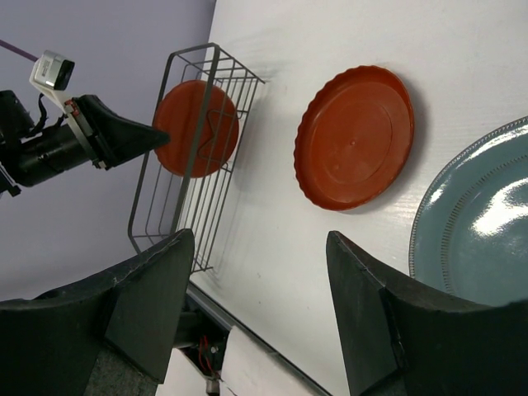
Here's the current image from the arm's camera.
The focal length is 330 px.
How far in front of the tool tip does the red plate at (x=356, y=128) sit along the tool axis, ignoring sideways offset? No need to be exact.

Around 9 inches

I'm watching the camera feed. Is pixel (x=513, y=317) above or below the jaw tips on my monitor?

Below

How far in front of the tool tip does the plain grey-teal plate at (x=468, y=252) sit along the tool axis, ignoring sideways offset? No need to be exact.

Around 2 inches

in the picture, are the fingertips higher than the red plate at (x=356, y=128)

No

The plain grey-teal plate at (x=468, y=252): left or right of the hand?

Right

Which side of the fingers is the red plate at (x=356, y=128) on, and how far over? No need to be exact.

Right: 4 inches

